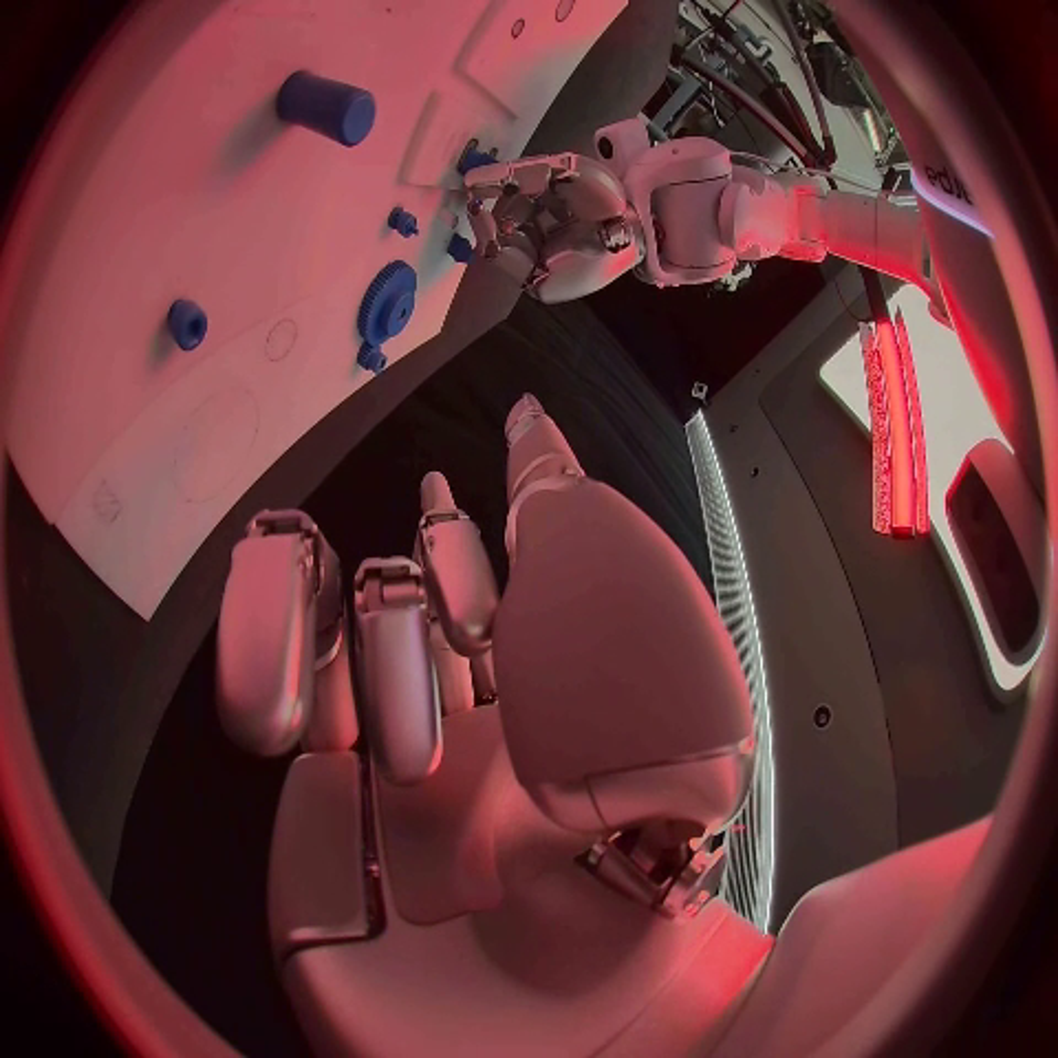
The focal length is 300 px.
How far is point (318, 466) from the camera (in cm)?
28.5
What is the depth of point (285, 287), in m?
0.11
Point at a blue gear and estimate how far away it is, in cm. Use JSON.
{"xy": [386, 307], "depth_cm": 19.4}
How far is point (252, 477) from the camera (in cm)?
16.6
